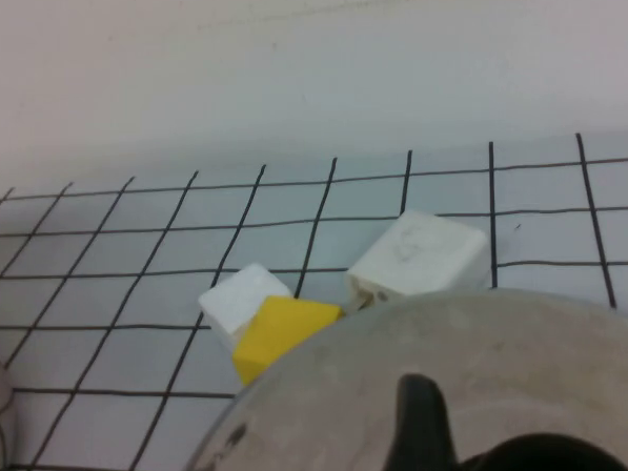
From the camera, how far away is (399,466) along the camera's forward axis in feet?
0.28

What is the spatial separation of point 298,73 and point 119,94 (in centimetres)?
12.9

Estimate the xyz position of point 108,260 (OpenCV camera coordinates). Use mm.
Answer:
(-131, 16, 410)

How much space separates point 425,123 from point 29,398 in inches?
11.26

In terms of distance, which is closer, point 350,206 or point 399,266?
point 399,266

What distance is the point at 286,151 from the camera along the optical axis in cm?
45.7

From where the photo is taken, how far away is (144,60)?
43.1 cm

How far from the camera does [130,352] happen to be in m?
0.34

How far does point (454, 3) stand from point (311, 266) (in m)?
0.17

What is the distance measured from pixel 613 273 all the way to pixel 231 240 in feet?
0.72

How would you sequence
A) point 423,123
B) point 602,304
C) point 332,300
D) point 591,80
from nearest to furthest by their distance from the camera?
point 602,304 → point 332,300 → point 591,80 → point 423,123

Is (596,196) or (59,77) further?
(59,77)

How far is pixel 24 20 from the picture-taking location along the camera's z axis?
16.62 inches

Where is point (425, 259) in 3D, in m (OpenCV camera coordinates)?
(0.055, 0.012, 0.313)

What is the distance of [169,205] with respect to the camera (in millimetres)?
450

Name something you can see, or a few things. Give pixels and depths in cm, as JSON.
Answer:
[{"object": "knob", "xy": [431, 431], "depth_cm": 9.3}]

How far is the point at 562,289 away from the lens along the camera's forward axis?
1.034ft

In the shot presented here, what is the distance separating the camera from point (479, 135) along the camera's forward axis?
42.4 centimetres
